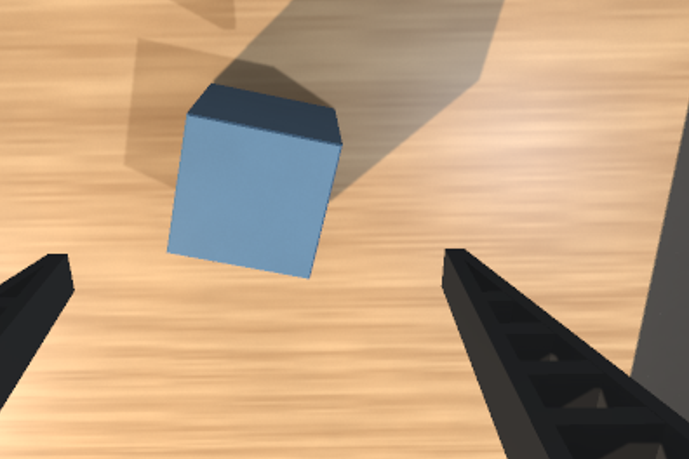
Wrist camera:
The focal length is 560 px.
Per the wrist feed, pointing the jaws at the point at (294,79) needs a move up.
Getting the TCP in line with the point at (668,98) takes 14.8 cm to the right and 0.6 cm up.
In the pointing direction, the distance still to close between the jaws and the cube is 6.4 cm.
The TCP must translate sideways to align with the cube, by 0.6 cm to the left.
